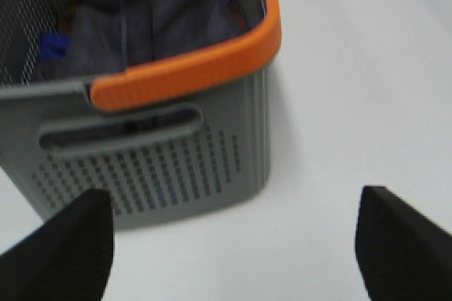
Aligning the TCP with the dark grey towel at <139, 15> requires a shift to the left.
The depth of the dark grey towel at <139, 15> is 51.8cm.
